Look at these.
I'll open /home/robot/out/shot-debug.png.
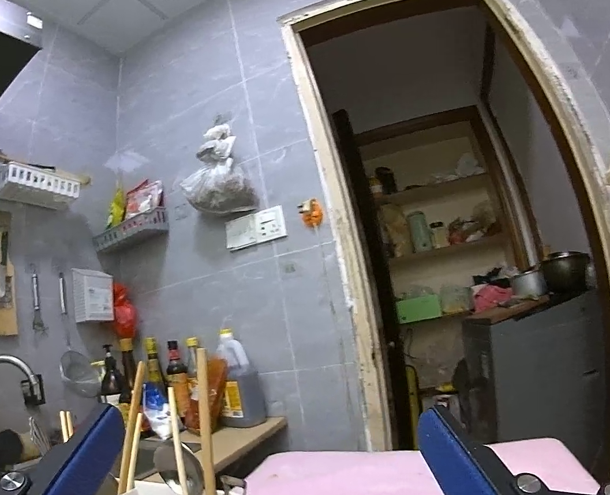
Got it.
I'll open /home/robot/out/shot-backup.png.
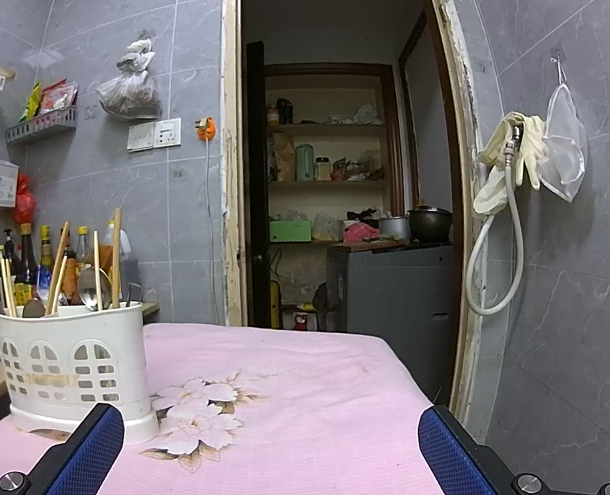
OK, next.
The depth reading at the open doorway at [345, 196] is 231.3 cm.
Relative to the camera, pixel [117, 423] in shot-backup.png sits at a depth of 8.8 cm.
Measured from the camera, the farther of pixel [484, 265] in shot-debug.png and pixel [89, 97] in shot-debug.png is pixel [484, 265] in shot-debug.png.
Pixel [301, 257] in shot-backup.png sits 230.2 cm from the camera.
